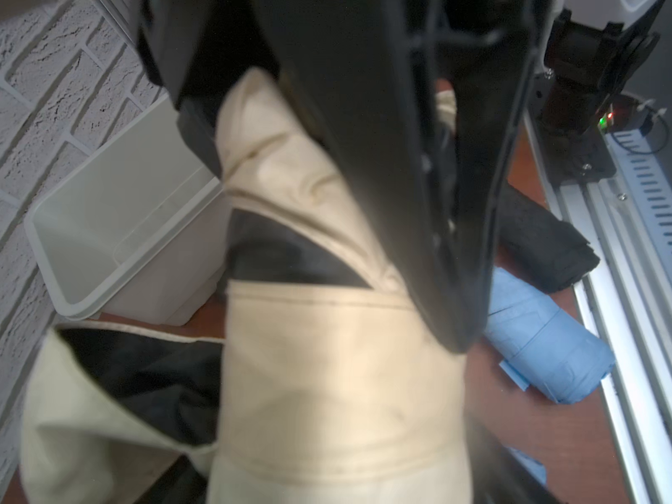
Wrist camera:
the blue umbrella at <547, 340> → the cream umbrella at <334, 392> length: 29.0cm
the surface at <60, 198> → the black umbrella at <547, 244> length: 64.9cm
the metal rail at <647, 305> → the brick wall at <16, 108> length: 87.2cm
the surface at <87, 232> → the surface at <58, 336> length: 51.4cm
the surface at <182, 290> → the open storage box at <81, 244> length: 20.5cm
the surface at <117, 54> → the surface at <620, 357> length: 94.6cm
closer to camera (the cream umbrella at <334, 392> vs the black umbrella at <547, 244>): The cream umbrella
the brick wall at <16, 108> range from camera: 46.1cm
